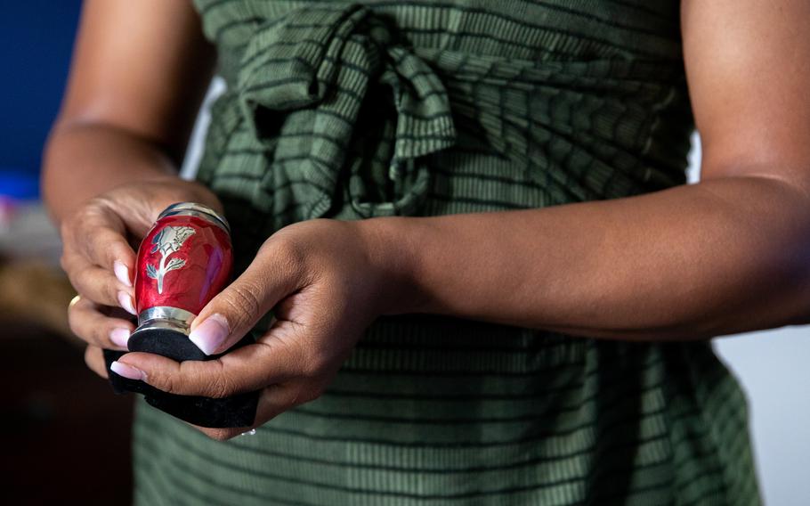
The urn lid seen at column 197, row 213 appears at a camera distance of 56 centimetres.
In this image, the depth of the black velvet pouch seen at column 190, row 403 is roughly 52 centimetres.
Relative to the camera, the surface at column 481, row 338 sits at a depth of 63 centimetres.
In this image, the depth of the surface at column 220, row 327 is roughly 50 centimetres.
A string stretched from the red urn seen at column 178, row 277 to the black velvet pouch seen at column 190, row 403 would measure 5 centimetres.
